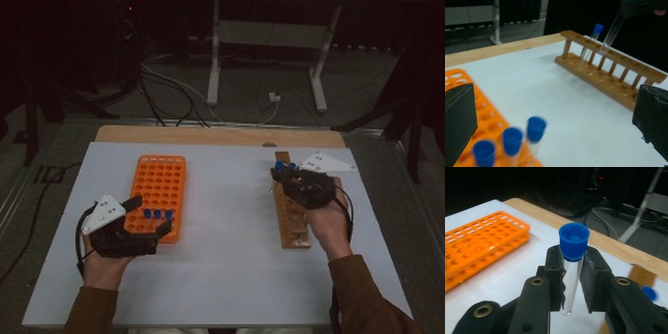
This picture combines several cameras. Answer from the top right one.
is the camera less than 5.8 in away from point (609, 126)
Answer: No.
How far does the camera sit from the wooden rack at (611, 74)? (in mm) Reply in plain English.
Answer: From the lens, the wooden rack at (611, 74) is about 445 mm away.
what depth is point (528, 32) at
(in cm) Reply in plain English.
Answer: From where the picture was taken, point (528, 32) is about 229.4 cm away.
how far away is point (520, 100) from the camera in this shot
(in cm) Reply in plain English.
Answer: Point (520, 100) lies at roughly 33.7 cm from the camera.
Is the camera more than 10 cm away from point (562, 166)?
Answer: Yes.
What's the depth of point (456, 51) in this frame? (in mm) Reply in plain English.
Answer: From the lens, point (456, 51) is about 1617 mm away.
